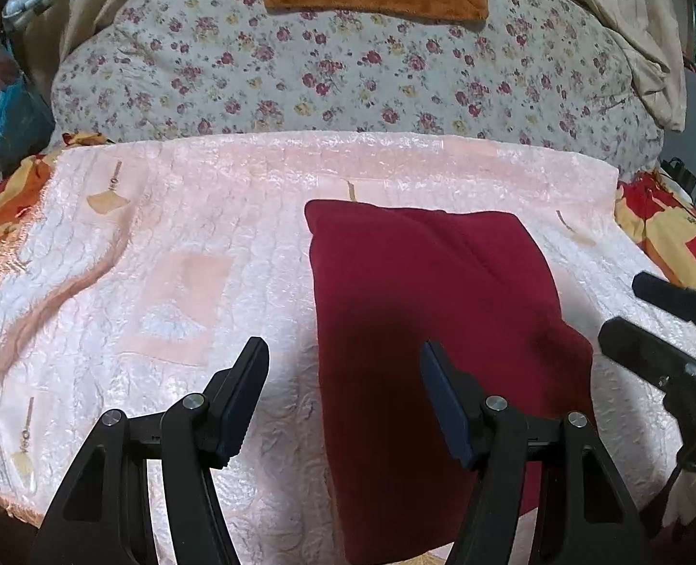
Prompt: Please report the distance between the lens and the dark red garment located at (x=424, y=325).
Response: It's about 16.3 cm away.

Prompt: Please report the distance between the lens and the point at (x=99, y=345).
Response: It's about 19.4 cm away.

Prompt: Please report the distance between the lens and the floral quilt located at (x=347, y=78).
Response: It's about 39.0 cm away.

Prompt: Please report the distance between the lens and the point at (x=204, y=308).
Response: It's about 23.9 cm away.

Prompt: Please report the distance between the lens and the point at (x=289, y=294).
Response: It's about 26.0 cm away.

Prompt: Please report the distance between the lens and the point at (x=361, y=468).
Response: It's about 12.5 cm away.

